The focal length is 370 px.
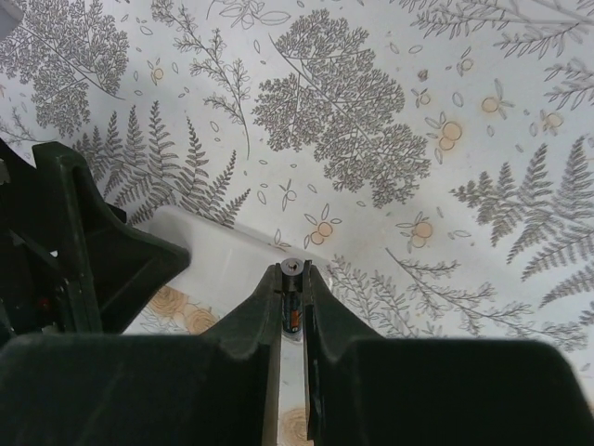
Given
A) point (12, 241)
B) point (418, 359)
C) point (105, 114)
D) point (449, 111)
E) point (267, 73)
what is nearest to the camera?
point (418, 359)

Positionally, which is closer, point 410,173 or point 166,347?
point 166,347

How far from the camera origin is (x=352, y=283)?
236 mm

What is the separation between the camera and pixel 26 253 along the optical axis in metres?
0.164

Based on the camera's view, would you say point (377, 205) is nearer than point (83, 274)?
No

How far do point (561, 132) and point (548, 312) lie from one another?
3.98 inches

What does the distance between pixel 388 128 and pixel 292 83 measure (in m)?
0.068

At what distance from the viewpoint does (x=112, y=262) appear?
186mm

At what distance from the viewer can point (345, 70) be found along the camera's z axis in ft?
0.735

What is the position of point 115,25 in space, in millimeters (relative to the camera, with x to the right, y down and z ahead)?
(-134, -148, 266)

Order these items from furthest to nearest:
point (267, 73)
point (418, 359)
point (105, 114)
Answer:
1. point (105, 114)
2. point (267, 73)
3. point (418, 359)

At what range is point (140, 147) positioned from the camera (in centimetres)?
27.0

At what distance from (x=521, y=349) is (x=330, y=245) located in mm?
204

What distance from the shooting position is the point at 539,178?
201mm

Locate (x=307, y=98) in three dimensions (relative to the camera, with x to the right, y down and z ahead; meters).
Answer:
(0.007, -0.082, 0.232)

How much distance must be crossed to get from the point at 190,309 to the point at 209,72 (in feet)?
0.561

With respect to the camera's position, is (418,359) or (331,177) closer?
(418,359)

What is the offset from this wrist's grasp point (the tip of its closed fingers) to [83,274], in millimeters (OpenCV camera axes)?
(-91, 1, 7)

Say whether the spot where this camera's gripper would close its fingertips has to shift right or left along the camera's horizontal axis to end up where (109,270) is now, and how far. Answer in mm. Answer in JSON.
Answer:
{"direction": "left", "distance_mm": 95}

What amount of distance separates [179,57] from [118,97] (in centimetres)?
5.9

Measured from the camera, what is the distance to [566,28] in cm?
19.1

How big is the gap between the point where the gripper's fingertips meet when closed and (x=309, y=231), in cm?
9.4

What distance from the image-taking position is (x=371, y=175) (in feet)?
0.742

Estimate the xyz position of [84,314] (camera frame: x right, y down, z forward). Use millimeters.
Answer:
(-98, 40, 166)

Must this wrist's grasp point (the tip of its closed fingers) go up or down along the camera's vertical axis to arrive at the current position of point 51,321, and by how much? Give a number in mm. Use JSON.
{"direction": "down", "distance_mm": 27}

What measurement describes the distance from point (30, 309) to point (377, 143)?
0.664ft

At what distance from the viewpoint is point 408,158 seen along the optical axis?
8.63 inches
